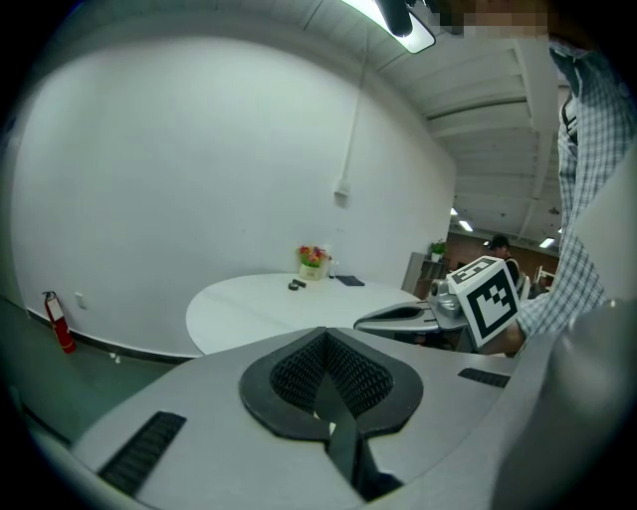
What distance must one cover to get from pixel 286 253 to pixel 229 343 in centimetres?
58.9

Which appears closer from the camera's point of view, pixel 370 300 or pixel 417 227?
pixel 370 300

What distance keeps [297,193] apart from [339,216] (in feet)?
1.021

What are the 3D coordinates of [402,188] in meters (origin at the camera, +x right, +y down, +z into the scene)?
(0.715, -0.580, 1.147)

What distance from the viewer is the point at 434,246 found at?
4.951 ft

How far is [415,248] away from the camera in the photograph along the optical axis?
1420 millimetres

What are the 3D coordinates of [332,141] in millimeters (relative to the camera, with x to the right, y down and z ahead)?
(81, -701, 799)

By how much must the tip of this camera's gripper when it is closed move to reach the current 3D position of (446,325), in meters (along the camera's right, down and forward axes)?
(0.139, 0.027, 0.026)

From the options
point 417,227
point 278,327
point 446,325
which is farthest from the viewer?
point 417,227

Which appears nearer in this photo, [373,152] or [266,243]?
[266,243]

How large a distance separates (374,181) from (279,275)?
922 mm

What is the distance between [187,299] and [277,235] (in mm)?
626

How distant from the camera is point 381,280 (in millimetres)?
1286

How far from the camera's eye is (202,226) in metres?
0.631

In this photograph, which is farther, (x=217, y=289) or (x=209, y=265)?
(x=209, y=265)

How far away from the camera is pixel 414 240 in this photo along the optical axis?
1383 mm

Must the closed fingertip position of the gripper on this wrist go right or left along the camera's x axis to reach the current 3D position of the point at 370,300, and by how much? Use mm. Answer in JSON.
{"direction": "right", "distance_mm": 262}

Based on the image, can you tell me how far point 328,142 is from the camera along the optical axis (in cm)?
79.2

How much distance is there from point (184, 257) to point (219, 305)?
0.417 m

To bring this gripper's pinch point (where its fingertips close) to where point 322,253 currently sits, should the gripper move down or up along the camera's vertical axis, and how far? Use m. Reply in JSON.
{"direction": "up", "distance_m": 0.067}

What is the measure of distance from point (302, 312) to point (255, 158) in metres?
0.757

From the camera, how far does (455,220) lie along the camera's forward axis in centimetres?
315.4

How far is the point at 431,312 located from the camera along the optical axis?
6.47 inches

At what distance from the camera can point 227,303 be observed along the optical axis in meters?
0.471

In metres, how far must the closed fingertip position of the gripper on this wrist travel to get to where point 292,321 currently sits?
0.412

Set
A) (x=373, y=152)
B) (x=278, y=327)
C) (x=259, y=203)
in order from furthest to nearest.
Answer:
(x=373, y=152)
(x=259, y=203)
(x=278, y=327)

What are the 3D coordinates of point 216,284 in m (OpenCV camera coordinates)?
(-0.438, 0.121, 0.566)
